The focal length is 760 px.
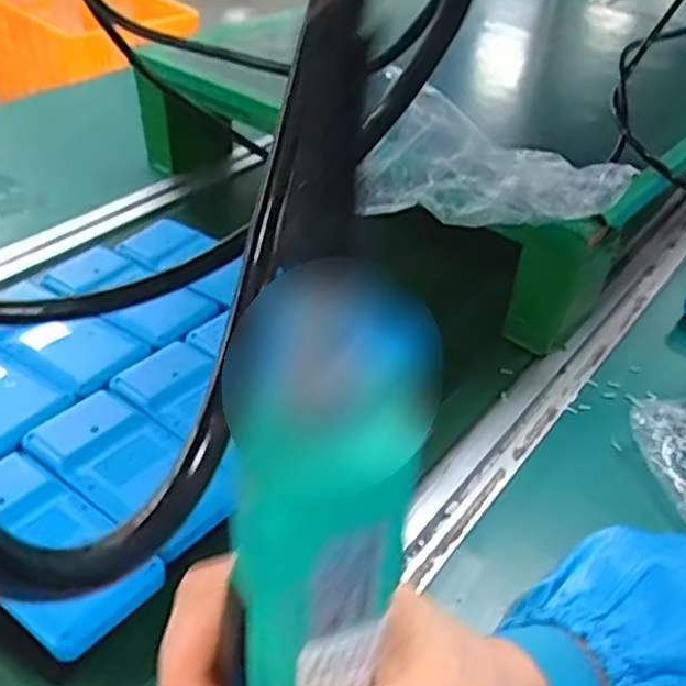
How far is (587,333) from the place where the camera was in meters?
0.662

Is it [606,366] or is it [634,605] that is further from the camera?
[606,366]

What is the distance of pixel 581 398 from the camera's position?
58.9cm

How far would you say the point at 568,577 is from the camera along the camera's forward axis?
28.2 centimetres

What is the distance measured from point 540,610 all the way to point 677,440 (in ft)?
1.105

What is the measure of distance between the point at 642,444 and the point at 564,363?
11.3 cm

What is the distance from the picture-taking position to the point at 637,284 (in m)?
0.750

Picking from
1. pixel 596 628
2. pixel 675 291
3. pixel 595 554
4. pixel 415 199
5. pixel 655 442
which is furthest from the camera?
pixel 675 291

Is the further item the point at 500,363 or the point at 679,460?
the point at 500,363

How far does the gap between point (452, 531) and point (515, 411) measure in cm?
14.5

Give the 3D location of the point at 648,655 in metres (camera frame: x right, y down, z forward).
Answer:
(0.102, 0.104, 0.246)

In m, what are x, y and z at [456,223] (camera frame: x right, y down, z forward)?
(0.077, -0.081, 0.518)

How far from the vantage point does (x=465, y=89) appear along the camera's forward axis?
2.803m

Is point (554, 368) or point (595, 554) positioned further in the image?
point (554, 368)

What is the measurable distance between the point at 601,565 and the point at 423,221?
28.3 centimetres

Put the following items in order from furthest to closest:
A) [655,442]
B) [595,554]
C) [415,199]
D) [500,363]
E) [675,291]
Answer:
[675,291] → [500,363] → [655,442] → [415,199] → [595,554]

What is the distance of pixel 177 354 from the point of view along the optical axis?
572 mm

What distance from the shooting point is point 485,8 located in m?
2.524

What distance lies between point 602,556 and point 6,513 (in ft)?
1.094

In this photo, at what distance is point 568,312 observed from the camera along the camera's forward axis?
63.4 cm

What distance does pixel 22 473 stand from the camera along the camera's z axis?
46.9 cm

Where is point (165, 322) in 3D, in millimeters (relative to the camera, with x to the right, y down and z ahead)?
(-139, -16, 603)

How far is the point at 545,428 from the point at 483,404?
51 mm
